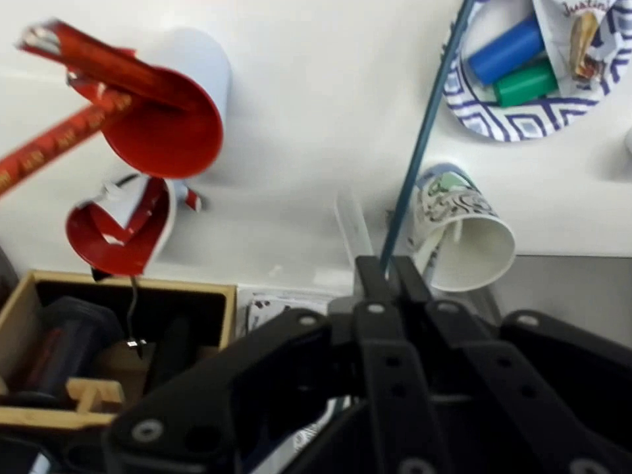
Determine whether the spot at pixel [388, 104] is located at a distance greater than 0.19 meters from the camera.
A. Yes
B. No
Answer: A. Yes
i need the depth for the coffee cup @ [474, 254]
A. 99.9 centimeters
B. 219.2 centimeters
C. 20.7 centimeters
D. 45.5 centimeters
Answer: D. 45.5 centimeters
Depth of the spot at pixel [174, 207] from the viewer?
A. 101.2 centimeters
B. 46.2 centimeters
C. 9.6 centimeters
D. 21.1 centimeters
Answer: B. 46.2 centimeters
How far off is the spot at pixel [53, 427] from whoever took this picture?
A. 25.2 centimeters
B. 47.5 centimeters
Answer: B. 47.5 centimeters
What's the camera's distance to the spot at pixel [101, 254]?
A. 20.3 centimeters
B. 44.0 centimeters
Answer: B. 44.0 centimeters
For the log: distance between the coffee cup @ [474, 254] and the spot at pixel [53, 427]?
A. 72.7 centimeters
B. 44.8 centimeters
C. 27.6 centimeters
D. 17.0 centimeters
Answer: B. 44.8 centimeters
